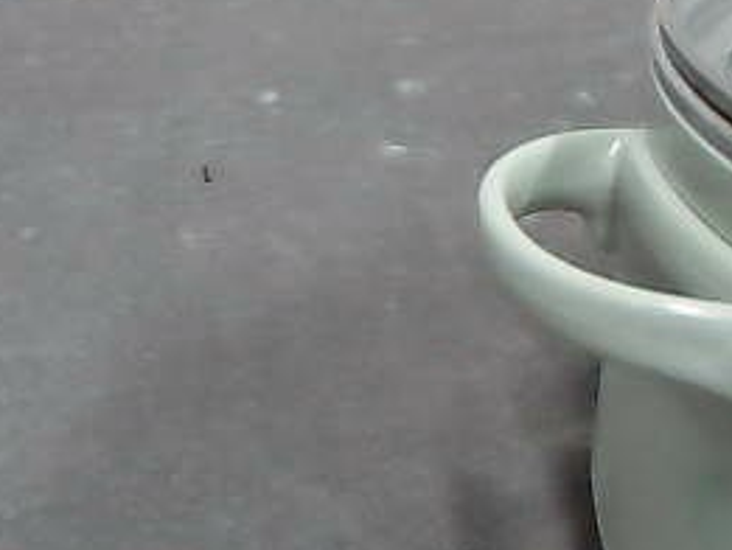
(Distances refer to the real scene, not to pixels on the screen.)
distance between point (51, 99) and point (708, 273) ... 46 cm
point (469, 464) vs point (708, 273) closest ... Point (708, 273)
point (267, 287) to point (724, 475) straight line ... 26 cm
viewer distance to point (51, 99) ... 60 cm
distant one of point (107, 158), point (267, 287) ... Point (107, 158)
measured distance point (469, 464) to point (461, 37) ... 36 cm
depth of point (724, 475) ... 21 cm
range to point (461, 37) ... 66 cm
